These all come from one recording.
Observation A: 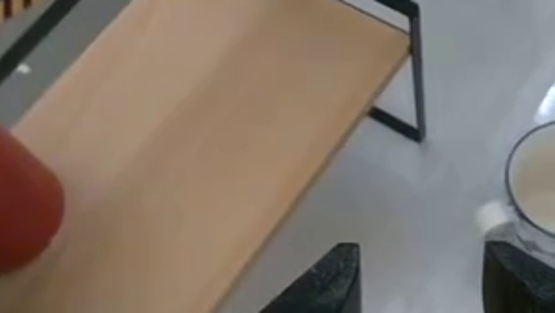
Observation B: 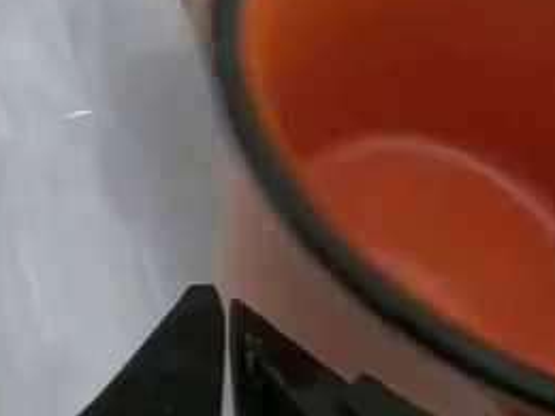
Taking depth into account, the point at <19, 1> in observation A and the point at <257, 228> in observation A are one thousand eight hundred thirty-eight millimetres apart.
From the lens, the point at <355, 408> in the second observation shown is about sixty-nine millimetres away.
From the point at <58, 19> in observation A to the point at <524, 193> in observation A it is one thousand seven hundred forty-five millimetres.
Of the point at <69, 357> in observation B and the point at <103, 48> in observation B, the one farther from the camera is the point at <103, 48> in observation B.
